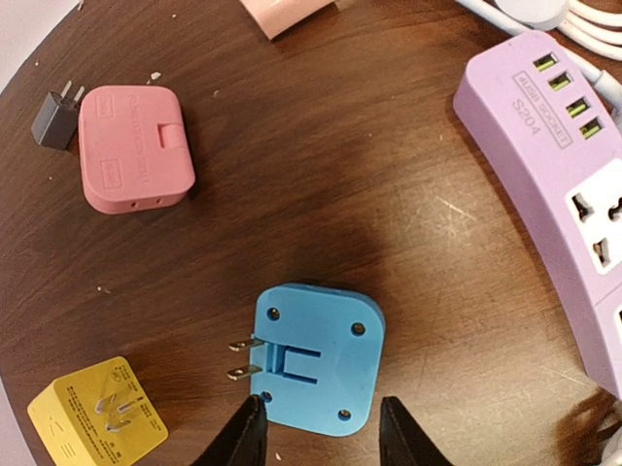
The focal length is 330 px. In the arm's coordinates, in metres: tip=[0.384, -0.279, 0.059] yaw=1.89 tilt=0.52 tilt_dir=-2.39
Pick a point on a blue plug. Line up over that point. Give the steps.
Blue plug: at (316, 354)
Going straight down, the gripper lands at: (342, 375)
Gap right in the picture ≈ -0.011 m
Gap up in the picture ≈ 0.008 m
Picture right, in the arm's axes = (cos(yaw), sin(yaw)) = (cos(1.89), sin(1.89)) = (-0.314, 0.949)
Picture up, in the arm's axes = (-sin(yaw), cos(yaw)) = (-0.949, -0.314)
Move = gap right × picture right + gap up × picture up = -0.011 × (-0.314, 0.949) + 0.008 × (-0.949, -0.314) = (-0.004, -0.013) m
Goal = tip + move = (0.384, -0.279) + (-0.004, -0.013) = (0.380, -0.292) m
Distance to move = √((-0.004)² + (-0.013)²) = 0.014 m
Lined up before moving (within 0.02 m)? 0.014 < 0.02, so yes
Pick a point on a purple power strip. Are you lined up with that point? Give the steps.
Purple power strip: at (563, 184)
Going straight down, the gripper lands at: (342, 375)
Gap right in the picture ≈ 0.085 m
Gap up in the picture ≈ 0.074 m
Picture right, in the arm's axes = (cos(yaw), sin(yaw)) = (cos(1.89), sin(1.89)) = (-0.314, 0.949)
Picture up, in the arm's axes = (-sin(yaw), cos(yaw)) = (-0.949, -0.314)
Move = gap right × picture right + gap up × picture up = 0.085 × (-0.314, 0.949) + 0.074 × (-0.949, -0.314) = (-0.097, 0.057) m
Goal = tip + move = (0.384, -0.279) + (-0.097, 0.057) = (0.287, -0.222) m
Distance to move = √((-0.097)² + 0.057²) = 0.113 m
Lined up (within 0.02 m)? 0.113 ≥ 0.02, so no
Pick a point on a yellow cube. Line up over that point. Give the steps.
Yellow cube: at (97, 417)
Going straight down, the gripper lands at: (342, 375)
Gap right in the picture ≈ -0.126 m
Gap up in the picture ≈ -0.040 m
Picture right, in the arm's axes = (cos(yaw), sin(yaw)) = (cos(1.89), sin(1.89)) = (-0.314, 0.949)
Picture up, in the arm's axes = (-sin(yaw), cos(yaw)) = (-0.949, -0.314)
Move = gap right × picture right + gap up × picture up = -0.126 × (-0.314, 0.949) + (-0.040) × (-0.949, -0.314) = (0.078, -0.107) m
Goal = tip + move = (0.384, -0.279) + (0.078, -0.107) = (0.462, -0.386) m
Distance to move = √(0.078² + (-0.107)²) = 0.132 m
Lined up before moving (within 0.02 m)? 0.132 ≥ 0.02, so no
